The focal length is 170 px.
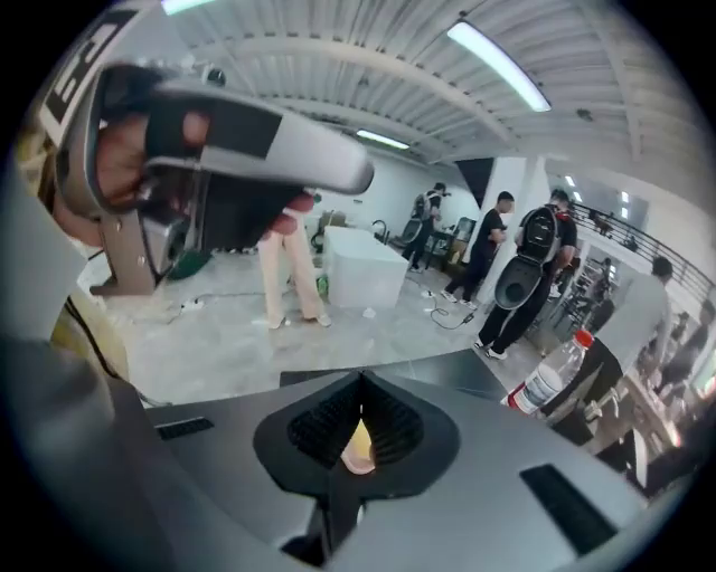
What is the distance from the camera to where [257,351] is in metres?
1.11

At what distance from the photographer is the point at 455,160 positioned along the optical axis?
3.38 m

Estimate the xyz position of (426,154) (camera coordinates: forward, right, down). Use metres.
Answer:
(3.794, 1.810, -3.711)

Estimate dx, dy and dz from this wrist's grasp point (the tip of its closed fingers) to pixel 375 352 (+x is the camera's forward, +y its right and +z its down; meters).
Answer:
(1.294, 0.129, 0.492)

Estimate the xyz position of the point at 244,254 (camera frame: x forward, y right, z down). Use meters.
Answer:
(2.560, -2.007, -0.600)

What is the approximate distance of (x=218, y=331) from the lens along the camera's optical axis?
3.717ft

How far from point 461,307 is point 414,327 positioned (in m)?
1.26

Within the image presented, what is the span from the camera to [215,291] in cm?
154.2

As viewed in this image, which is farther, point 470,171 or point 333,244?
point 470,171

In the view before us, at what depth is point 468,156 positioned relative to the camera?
2.94 meters

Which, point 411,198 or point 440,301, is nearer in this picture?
point 440,301

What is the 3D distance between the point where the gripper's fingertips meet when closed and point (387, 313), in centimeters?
190.1

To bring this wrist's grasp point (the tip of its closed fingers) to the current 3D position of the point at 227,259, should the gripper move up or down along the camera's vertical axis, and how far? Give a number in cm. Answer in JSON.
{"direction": "up", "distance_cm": 51.4}

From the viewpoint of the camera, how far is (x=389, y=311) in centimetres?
201.6

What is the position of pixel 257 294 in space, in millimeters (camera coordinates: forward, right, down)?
(1699, -1133, 60)

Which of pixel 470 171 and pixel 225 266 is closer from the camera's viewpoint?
pixel 225 266

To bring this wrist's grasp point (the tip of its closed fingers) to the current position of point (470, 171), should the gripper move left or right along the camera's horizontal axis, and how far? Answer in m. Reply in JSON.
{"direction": "right", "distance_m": 2.847}

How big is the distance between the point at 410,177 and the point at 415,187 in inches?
14.01

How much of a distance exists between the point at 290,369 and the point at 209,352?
2.060ft

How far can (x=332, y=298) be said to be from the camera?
6.145 ft

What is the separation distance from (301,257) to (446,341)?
170.1 cm

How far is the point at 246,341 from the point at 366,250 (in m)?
1.51

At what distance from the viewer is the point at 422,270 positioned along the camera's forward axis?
3755mm

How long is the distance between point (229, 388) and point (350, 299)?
4.536ft

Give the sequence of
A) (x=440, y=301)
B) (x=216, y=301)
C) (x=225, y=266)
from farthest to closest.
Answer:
1. (x=440, y=301)
2. (x=225, y=266)
3. (x=216, y=301)

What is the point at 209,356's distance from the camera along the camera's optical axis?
92.3cm

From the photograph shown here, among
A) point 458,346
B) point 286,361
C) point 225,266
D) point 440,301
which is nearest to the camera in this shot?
point 286,361
